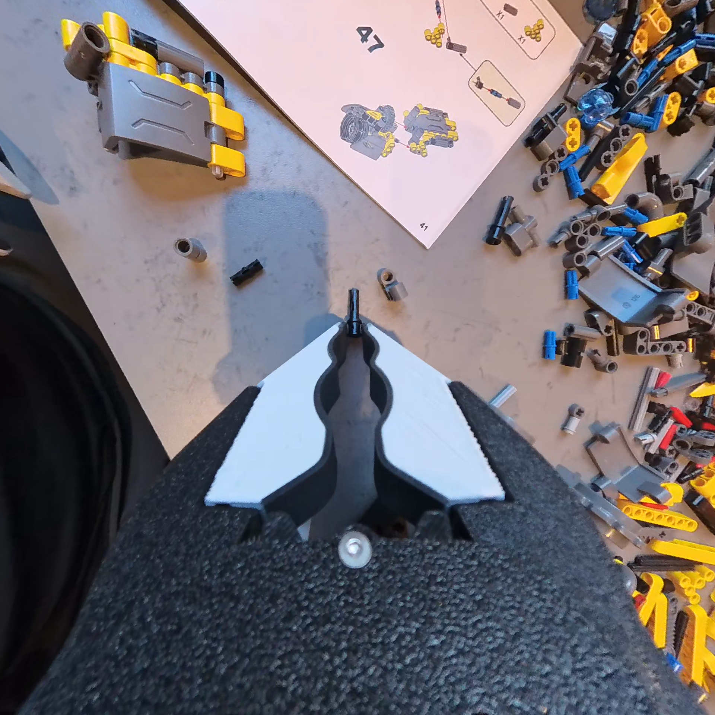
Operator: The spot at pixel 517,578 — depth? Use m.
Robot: about 0.048 m
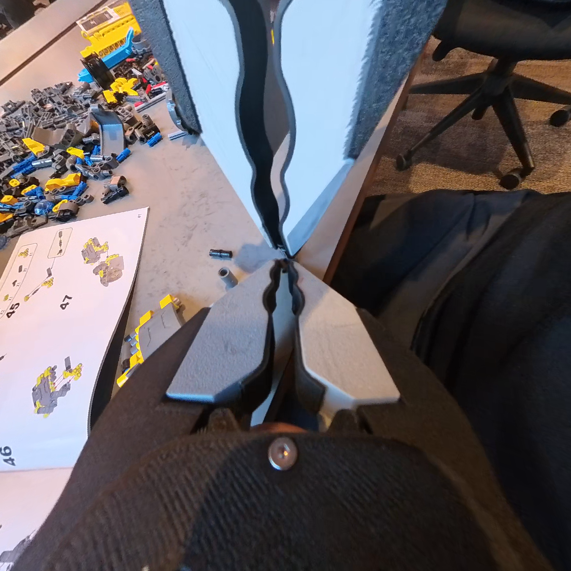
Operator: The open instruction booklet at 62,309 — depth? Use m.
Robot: about 0.172 m
